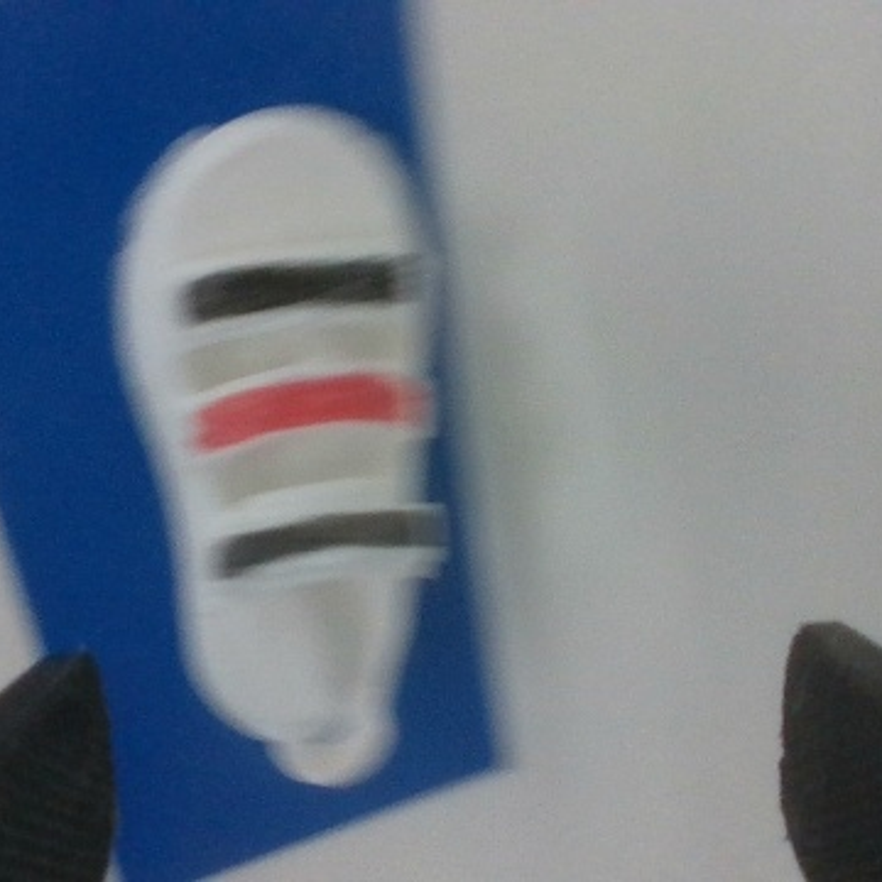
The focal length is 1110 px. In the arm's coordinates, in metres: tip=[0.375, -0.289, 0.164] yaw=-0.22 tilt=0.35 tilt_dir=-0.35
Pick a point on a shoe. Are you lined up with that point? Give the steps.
Shoe: pixel (290, 420)
Going straight down, the gripper lands at: (270, 433)
Offset right in the picture ≈ 0.004 m
Offset up in the picture ≈ 0.002 m
Picture right, in the arm's axes = (cos(yaw), sin(yaw)) = (cos(-0.22), sin(-0.22)) = (0.976, -0.218)
Picture up, in the arm's axes = (-sin(yaw), cos(yaw)) = (0.218, 0.976)
Move = offset right · picture right + offset up · picture up = 0.004 · (0.976, -0.218) + 0.002 · (0.218, 0.976) = (0.004, 0.001) m
Target = tip + move = (0.375, -0.289) + (0.004, 0.001) = (0.379, -0.288) m
Distance to move = √(0.004² + 0.001²) = 0.004 m
Lined up (within 0.02 m)? 0.004 < 0.02, so yes
